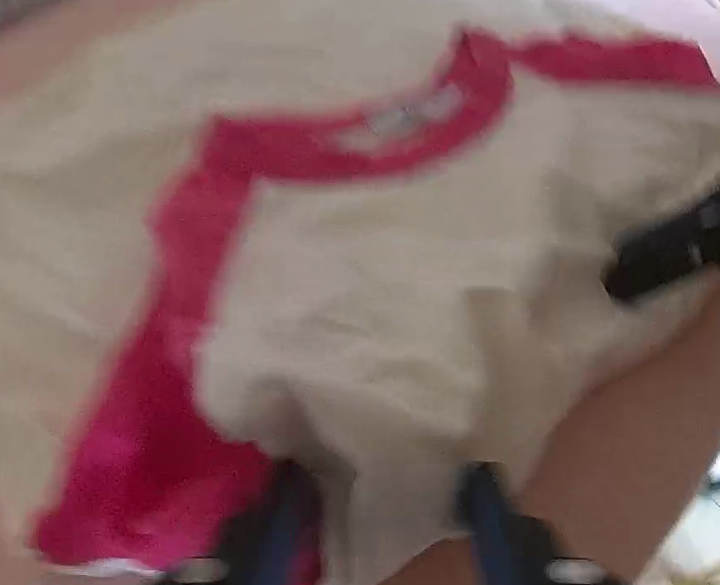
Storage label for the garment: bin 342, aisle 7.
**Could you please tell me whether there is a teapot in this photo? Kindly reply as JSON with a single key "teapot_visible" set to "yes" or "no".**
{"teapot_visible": "no"}

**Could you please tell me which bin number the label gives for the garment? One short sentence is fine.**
The garment should go in bin 342.

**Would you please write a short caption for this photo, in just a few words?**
Cream shirt with pink sleeves laid out

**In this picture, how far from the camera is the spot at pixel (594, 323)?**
The depth is 0.177 m.

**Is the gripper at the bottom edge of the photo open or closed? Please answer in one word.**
Open

